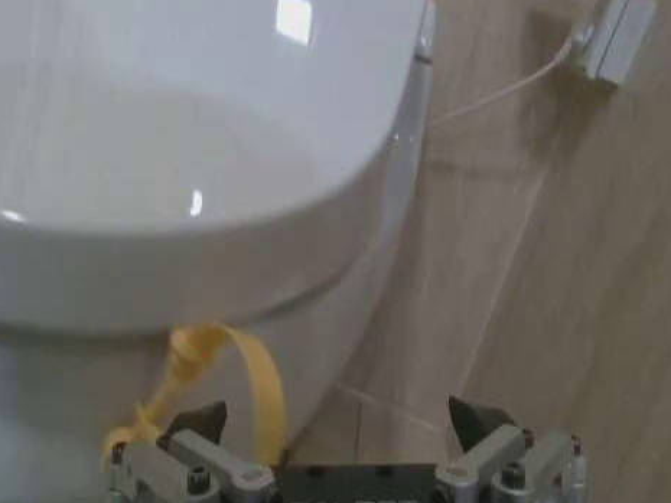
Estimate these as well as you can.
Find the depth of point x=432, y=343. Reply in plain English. About 867 mm.
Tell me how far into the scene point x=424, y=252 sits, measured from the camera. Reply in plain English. Estimated at 848 mm.
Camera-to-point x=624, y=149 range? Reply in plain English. I'd say 680 mm.
